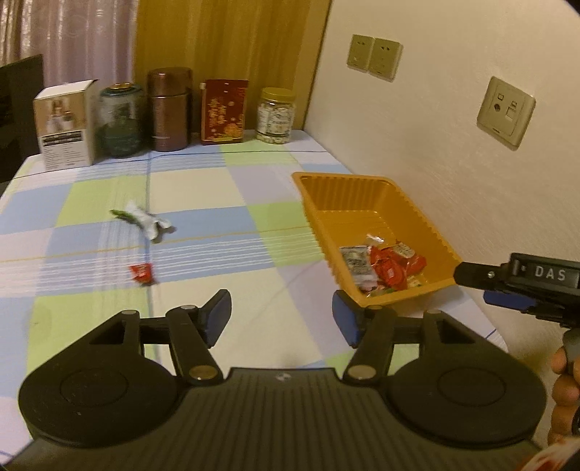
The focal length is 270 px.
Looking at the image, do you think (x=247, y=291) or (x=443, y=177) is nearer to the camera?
(x=247, y=291)

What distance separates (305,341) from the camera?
288 mm

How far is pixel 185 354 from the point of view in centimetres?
6.7

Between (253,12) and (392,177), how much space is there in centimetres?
53.5

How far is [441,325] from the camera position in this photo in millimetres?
82

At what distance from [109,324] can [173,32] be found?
0.678m

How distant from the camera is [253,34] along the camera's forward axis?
56.3cm

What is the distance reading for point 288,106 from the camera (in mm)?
644

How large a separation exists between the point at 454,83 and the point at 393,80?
0.496 ft

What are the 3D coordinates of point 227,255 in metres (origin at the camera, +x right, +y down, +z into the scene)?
(-0.077, 0.037, 0.372)

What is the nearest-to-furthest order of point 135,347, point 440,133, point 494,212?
point 135,347 < point 494,212 < point 440,133

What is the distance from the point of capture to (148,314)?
0.278 meters

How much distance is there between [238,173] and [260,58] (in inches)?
13.54

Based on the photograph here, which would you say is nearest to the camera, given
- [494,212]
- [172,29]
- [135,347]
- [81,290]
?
[135,347]

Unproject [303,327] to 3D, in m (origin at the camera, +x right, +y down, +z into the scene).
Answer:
(0.025, 0.115, 0.302)

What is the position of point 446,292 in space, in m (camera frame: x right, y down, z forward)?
(0.267, 0.103, 0.374)

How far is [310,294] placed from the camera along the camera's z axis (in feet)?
1.124

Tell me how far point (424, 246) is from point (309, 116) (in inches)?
21.73

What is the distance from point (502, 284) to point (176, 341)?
196 millimetres

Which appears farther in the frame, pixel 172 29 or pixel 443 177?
pixel 172 29

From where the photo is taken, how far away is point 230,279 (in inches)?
13.43

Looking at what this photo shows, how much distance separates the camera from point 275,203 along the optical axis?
0.488 m

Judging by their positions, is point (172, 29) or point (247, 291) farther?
point (172, 29)
